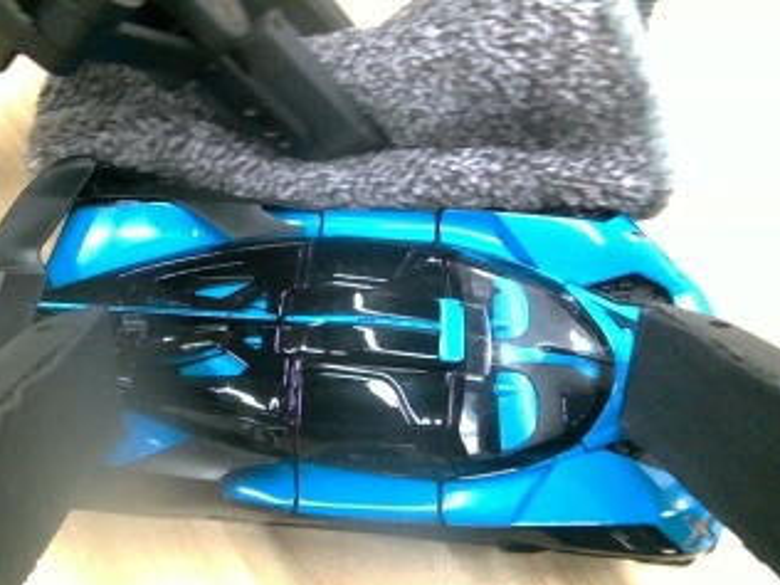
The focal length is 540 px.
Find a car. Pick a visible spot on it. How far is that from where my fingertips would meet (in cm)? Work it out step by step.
Where the fingertips would meet: pixel (365, 326), depth ≈ 11.2 cm
Car: pixel (376, 354), depth ≈ 9.0 cm
Forward = object depth - fingertip depth = 9.0 - 11.2 = -2.2 cm
Right of the fingertips ≈ 0.0 cm
Down from the fingertips ≈ 0.3 cm
Distance = √(forward² + right² + down²) = √((-2.2)² + 0.0² + 0.3²) = 2.2 cm
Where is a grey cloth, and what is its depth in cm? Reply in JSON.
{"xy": [499, 85], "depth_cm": 10.5}
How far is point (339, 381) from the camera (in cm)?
9.0
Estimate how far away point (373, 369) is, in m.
0.090
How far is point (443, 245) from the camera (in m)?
0.108
